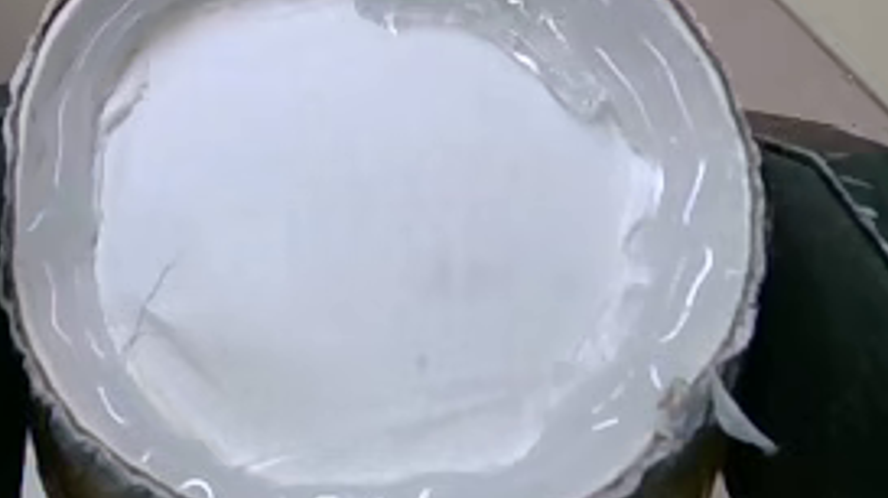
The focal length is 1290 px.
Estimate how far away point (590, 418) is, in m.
0.07
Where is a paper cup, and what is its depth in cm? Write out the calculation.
Position in the image: (385, 203)
Edges: (8, 278), (759, 278)
Apparent span = 759 - 8 = 751 px
Real span: about 4.6 cm
Distance from the camera = focal length * real span / apparent span = 1290 * 4.6 / 751 = 7.9 cm
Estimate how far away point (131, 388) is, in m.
0.08
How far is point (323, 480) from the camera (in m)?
0.07
